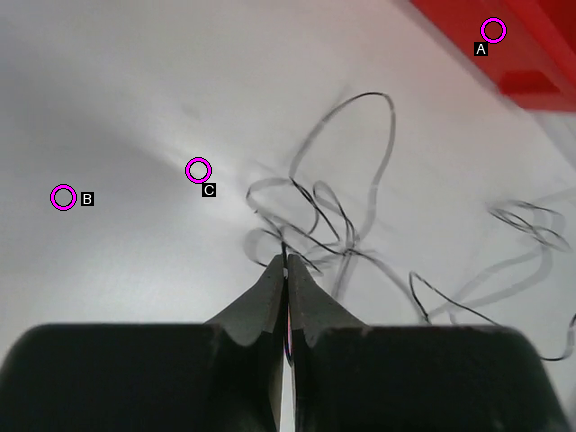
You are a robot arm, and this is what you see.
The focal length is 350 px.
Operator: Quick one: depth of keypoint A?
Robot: Close to 8.3 in.
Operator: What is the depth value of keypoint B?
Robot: 7.1 in from the camera.
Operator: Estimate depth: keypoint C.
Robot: Roughly 8.1 in from the viewpoint.
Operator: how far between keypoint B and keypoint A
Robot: I'd say 10.7 in.
